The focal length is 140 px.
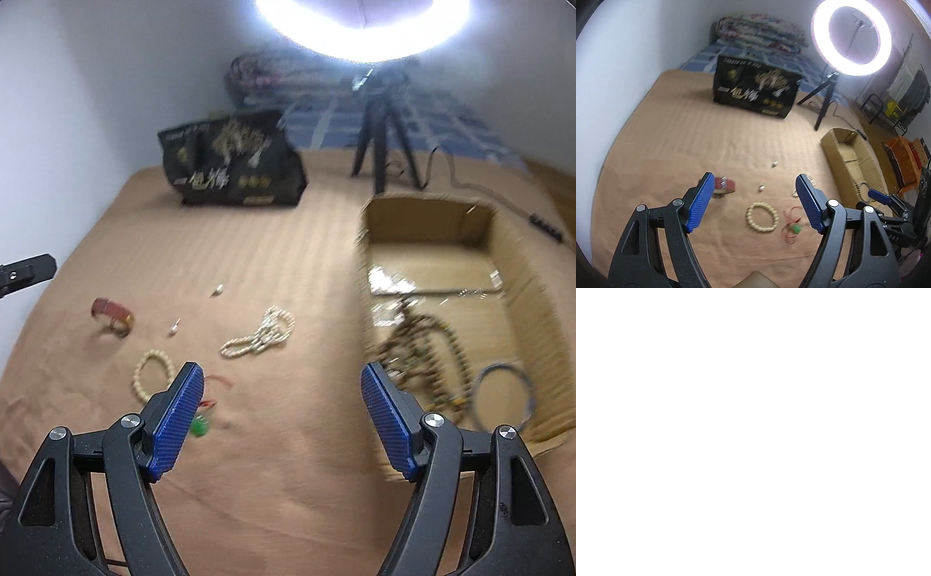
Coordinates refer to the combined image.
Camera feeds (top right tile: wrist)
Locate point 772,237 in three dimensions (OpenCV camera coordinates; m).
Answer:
(0.035, 0.182, 0.206)

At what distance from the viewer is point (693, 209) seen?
0.069 meters

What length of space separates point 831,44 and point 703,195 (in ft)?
1.404

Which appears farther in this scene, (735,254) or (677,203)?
(735,254)

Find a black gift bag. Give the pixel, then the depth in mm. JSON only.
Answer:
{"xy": [756, 89], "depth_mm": 361}

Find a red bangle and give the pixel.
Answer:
[725,185]

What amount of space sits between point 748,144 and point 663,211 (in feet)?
0.895

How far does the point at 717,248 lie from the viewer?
0.173 meters

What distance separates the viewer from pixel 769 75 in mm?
333

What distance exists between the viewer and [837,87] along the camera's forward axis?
1.636 m

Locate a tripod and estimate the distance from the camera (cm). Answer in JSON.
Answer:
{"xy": [825, 104], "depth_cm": 39.2}

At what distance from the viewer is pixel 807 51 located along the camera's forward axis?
1278mm

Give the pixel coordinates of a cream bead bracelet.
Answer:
(762, 217)

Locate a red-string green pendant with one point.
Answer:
(794, 228)

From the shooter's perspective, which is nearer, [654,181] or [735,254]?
[735,254]

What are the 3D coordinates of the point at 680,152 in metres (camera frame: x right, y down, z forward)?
(-0.161, 0.027, 0.267)

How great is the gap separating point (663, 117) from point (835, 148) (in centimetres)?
46.4

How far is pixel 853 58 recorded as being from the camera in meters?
0.267

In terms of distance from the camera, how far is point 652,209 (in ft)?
0.207

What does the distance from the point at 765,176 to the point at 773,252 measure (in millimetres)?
164

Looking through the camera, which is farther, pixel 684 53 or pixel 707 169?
pixel 684 53

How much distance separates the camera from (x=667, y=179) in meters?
0.224
